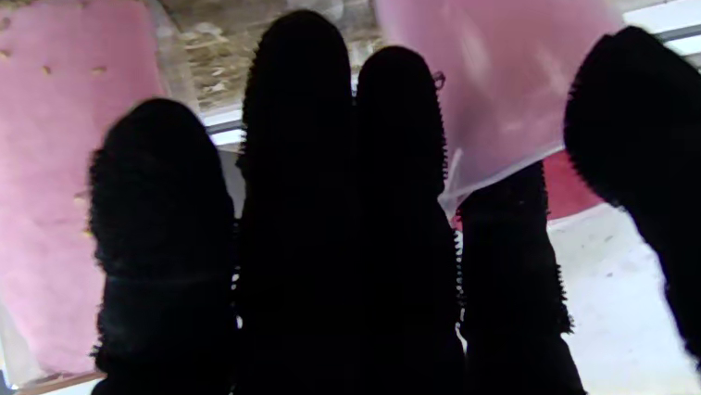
Prompt: Which of the spot at pixel (127, 45) and the pink translucent cup at pixel (494, 17) is at the front, depth-wise?
Response: the pink translucent cup at pixel (494, 17)

Prompt: what is distance of the spot at pixel (17, 322) to the camera
Roughly is fine. Write numbers in words.
Response: fifteen centimetres

Prompt: How far do you reckon the pink translucent cup at pixel (494, 17) is from the spot at pixel (646, 353)? Roughly is fine. Write numbers in words.
Response: forty-three centimetres

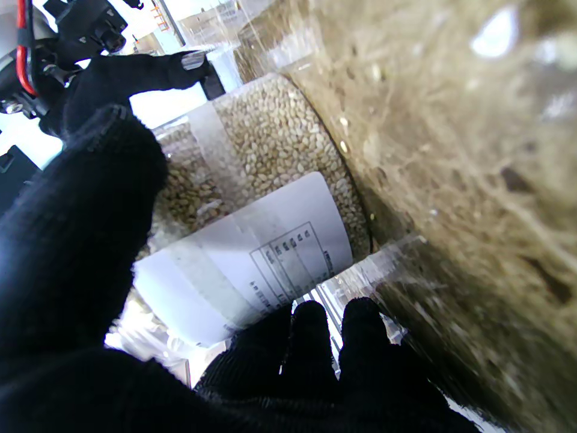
Prompt: Which of the spot at pixel (439, 293) and the spot at pixel (30, 38) is at the front, depth-wise?
Response: the spot at pixel (439, 293)

Prompt: what is distance of the spot at pixel (271, 121) to the camera
Roughly is fine. Write numbers in words.
Response: ten centimetres

Prompt: How far do you reckon the spot at pixel (30, 38) is from the jar at pixel (262, 181)? Roughly is fine. Write numbers in words.
Response: twenty-two centimetres

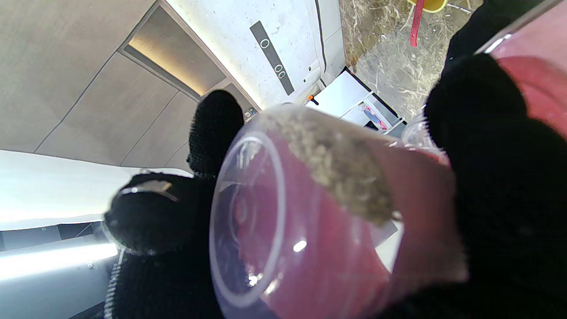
Prompt: Which of the spot at pixel (87, 96) and the spot at pixel (446, 125) is at the front, depth-wise?
Response: the spot at pixel (446, 125)

Prompt: what is distance of the spot at pixel (20, 167) to the camera
Roughly is fine. Write numbers in words.
Response: sixty-nine centimetres

Prompt: How far do you reckon the spot at pixel (20, 167) is from the spot at pixel (87, 96)? Roughly is fine. Write numbers in words.
Response: twenty-nine centimetres

